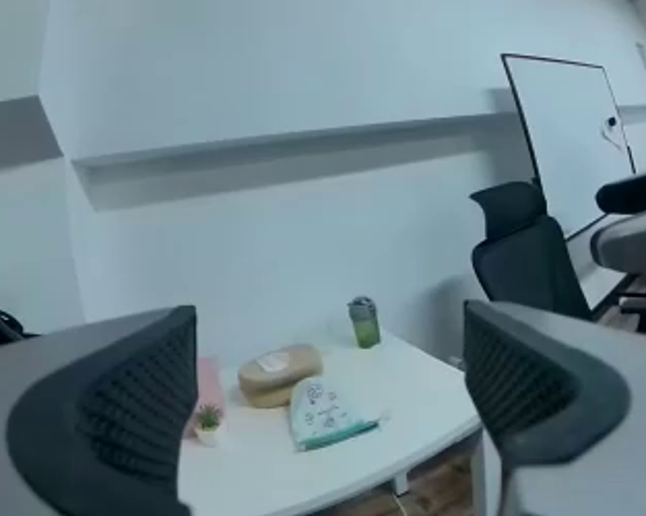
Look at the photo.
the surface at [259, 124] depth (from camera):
92 cm.
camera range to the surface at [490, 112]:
123 cm.
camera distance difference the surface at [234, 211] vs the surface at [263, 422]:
35 cm.
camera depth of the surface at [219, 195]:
106 cm.
